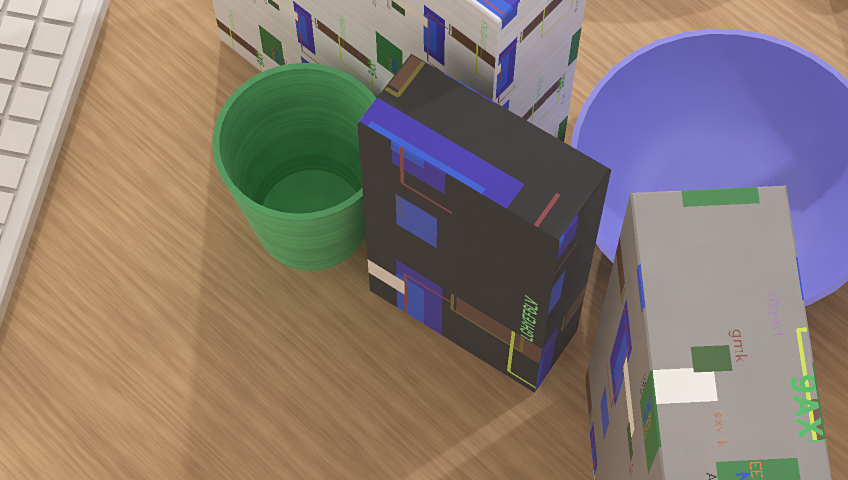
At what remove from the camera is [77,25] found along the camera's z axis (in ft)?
2.877

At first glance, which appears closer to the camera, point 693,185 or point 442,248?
point 442,248

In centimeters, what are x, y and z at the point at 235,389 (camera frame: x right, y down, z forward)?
(-8.8, 7.0, 81.1)

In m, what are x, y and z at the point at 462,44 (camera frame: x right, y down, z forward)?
(0.015, -0.078, 0.691)

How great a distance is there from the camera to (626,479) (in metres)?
0.679

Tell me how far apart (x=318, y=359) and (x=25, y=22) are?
9.09 inches

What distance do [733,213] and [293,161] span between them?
281mm

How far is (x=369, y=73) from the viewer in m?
0.781

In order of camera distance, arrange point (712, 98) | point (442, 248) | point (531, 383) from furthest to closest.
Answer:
point (712, 98)
point (531, 383)
point (442, 248)

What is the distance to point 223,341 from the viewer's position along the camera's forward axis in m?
0.821

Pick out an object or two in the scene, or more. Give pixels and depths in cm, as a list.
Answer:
- cup [297, 161]: 84.6 cm

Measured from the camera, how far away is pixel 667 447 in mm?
590

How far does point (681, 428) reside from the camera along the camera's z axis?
59.2cm

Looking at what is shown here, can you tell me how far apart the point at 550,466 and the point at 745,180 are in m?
0.175

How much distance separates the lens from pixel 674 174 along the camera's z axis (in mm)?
852

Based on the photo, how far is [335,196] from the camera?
0.848 meters

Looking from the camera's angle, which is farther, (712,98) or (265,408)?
(712,98)

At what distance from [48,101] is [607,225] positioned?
11.07 inches
